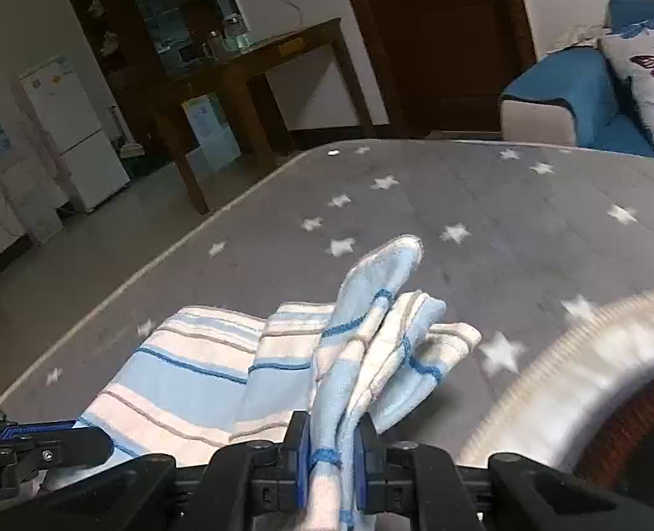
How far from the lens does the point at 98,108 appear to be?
13.276ft

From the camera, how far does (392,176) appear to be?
1.642 ft

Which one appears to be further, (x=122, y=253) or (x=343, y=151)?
(x=122, y=253)

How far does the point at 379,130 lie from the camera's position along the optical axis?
2490mm

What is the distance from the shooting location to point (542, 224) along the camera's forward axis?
34.0 cm

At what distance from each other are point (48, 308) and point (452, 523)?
113.19 inches

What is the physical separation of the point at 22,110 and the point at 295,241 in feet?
13.925

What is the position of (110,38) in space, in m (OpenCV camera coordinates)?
(-2.010, -2.184, 3.732)

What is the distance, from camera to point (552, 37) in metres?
1.563

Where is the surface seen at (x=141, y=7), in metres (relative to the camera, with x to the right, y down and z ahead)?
(-1.650, -2.375, 3.558)

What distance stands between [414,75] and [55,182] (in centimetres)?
336.7

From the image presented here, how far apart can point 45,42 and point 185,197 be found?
2444 millimetres

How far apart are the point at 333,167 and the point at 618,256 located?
375 millimetres

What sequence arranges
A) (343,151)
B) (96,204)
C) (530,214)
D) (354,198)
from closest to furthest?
(530,214), (354,198), (343,151), (96,204)

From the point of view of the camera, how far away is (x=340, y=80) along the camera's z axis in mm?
2426

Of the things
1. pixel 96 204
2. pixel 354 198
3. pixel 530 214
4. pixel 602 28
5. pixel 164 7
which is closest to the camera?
pixel 530 214

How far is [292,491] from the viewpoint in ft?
0.291

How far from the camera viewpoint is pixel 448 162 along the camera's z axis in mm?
487

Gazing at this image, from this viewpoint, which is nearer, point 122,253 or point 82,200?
point 122,253

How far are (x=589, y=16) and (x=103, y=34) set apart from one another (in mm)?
4075

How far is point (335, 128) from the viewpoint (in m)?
2.675

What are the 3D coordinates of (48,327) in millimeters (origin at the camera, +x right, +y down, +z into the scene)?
(-1494, 300, 2190)

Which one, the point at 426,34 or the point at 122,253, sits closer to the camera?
the point at 426,34
